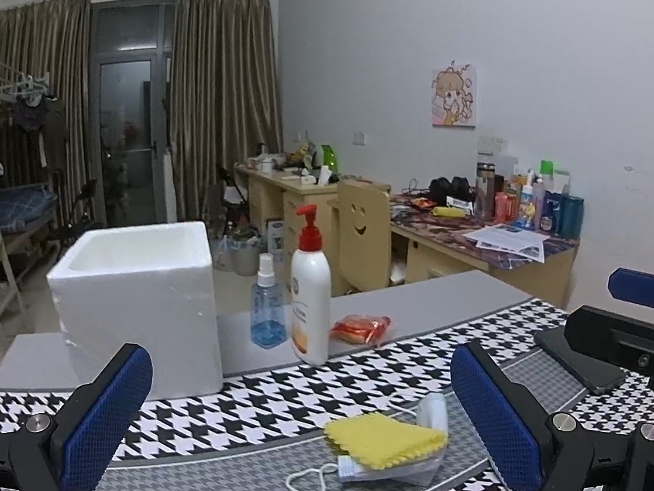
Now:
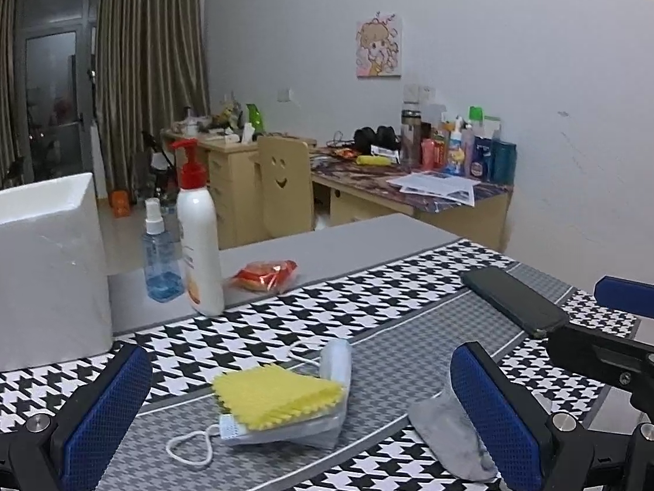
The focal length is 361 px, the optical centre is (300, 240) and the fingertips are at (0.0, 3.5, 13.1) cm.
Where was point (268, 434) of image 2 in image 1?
[381, 473]
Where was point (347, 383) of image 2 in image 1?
[446, 432]
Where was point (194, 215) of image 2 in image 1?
[311, 275]
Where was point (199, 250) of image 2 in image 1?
[313, 307]
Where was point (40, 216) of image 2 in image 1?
[173, 269]
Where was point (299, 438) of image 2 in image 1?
[402, 477]
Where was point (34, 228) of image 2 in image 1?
[165, 280]
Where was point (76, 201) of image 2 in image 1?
[207, 258]
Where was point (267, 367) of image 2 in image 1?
[370, 414]
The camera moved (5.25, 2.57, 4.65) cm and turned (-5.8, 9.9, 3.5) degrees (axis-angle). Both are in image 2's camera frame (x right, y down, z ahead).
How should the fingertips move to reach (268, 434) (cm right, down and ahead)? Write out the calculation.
In image 1: (381, 473)
Lens distortion: too large to triangulate
Depth ≈ 21.8 cm
Right of the camera ≈ -2.2 cm
Down from the camera ≈ 13.1 cm
From the fingertips = (right, down, depth) − fingertips = (-2.2, 13.1, 21.8) − (0.0, 3.5, 13.1) = (-2.2, 9.6, 8.7) cm
Between the fingers? no
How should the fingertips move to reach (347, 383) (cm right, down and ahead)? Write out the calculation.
In image 1: (446, 432)
Lens distortion: too large to triangulate
Depth ≈ 24.8 cm
Right of the camera ≈ 3.4 cm
Down from the camera ≈ 10.4 cm
From the fingertips = (right, down, depth) − fingertips = (3.4, 10.4, 24.8) − (0.0, 3.5, 13.1) = (3.4, 6.9, 11.7) cm
Between the fingers? no
